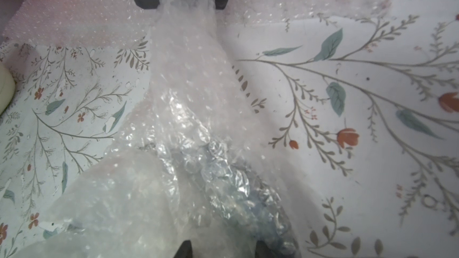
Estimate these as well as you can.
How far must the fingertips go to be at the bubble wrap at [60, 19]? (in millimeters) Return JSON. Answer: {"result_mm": 380}
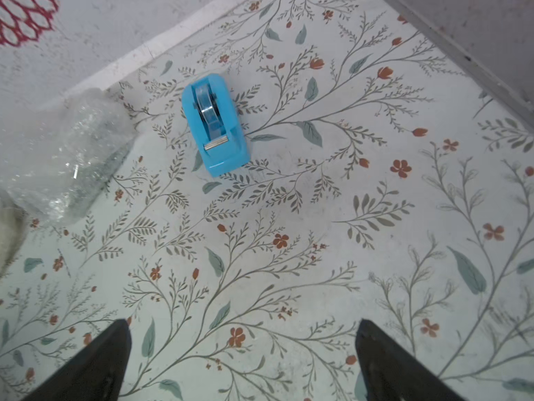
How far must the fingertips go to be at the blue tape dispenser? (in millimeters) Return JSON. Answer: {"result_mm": 205}
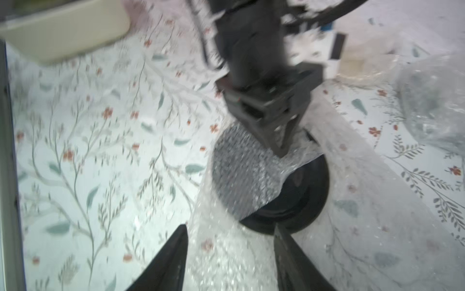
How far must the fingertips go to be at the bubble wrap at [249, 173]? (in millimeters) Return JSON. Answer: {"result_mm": 133}
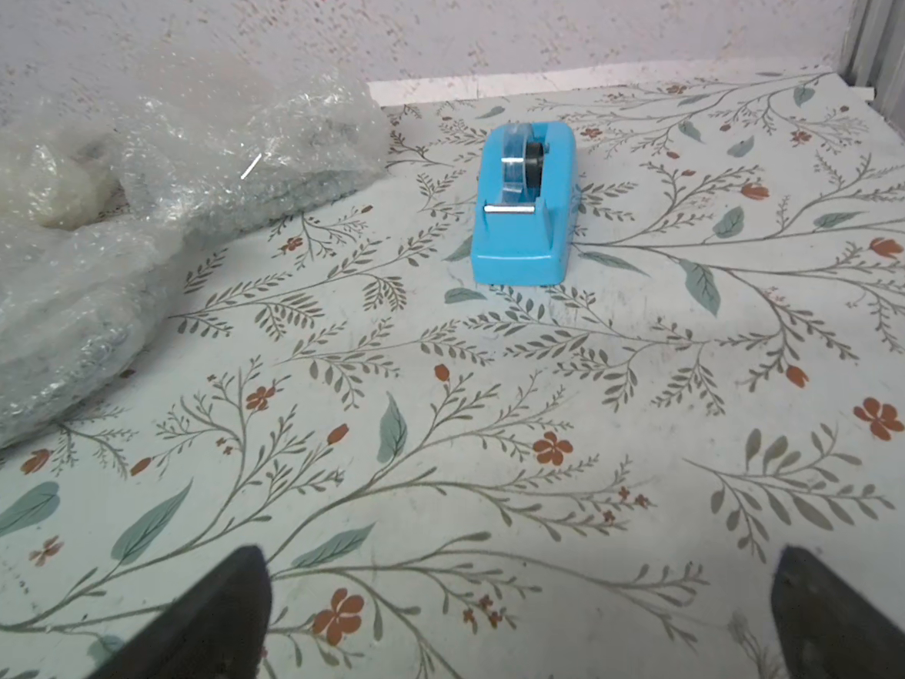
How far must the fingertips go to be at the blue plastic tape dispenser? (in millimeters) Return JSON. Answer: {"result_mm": 218}
